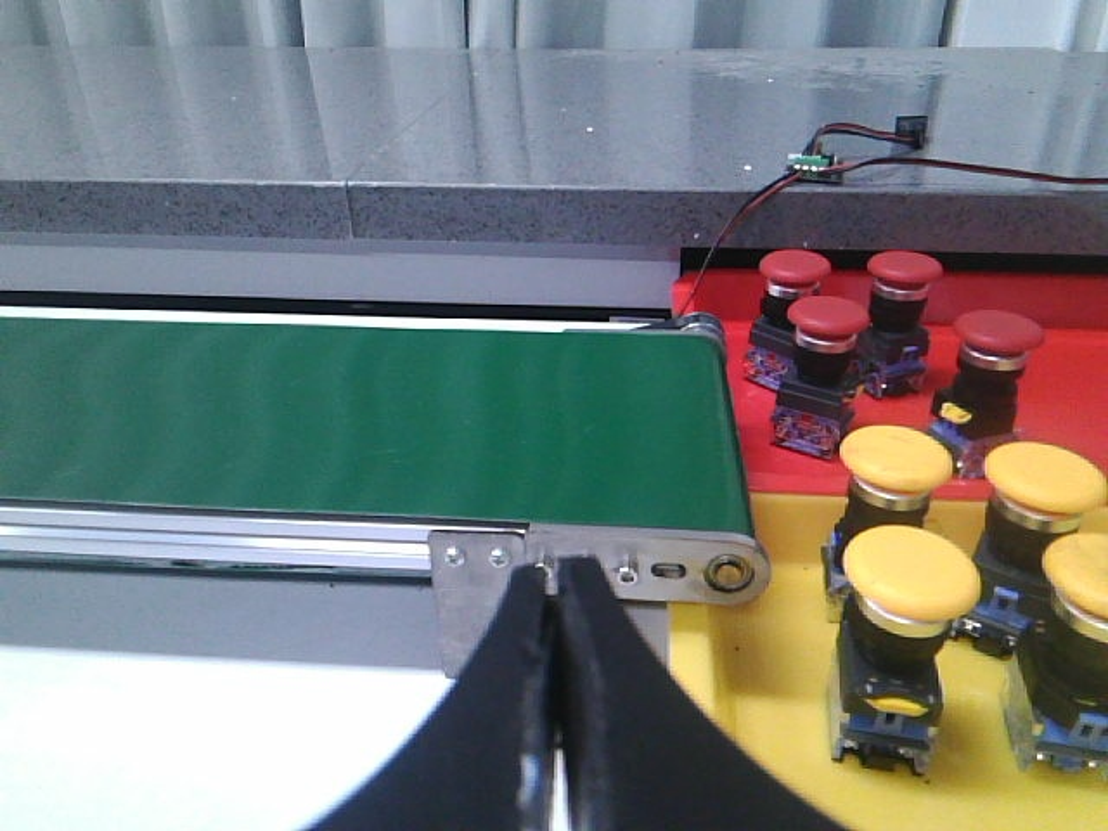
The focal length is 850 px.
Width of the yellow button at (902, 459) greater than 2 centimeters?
yes
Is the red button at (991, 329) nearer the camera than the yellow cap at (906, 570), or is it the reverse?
That would be the yellow cap.
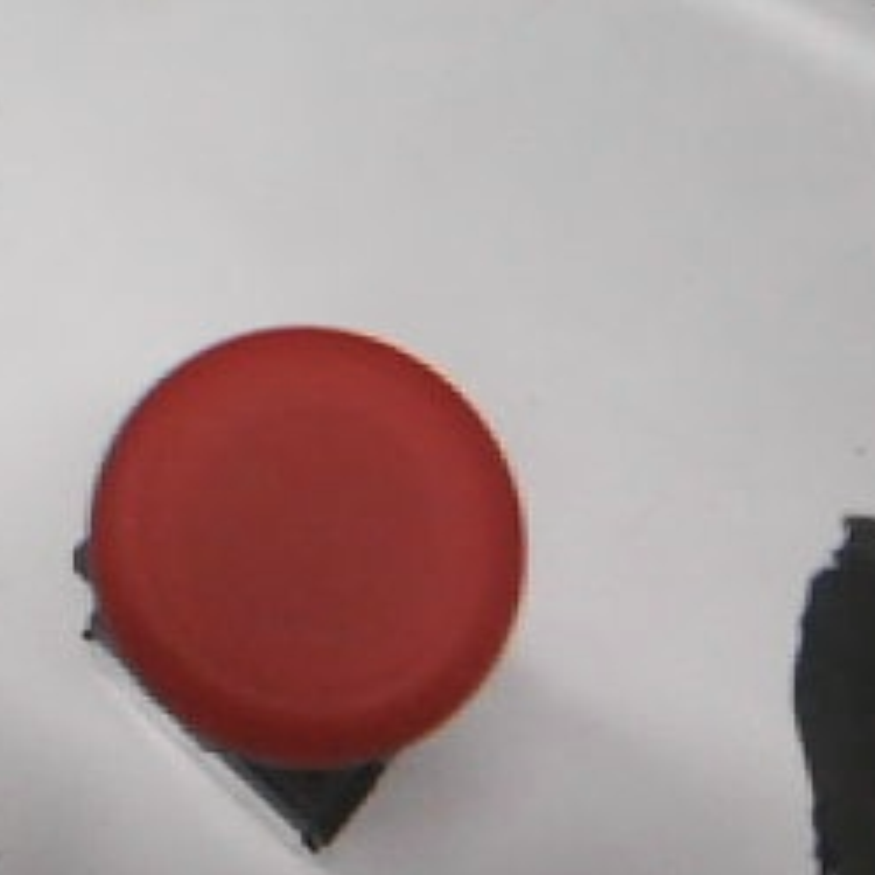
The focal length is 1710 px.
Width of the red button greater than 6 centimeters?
no
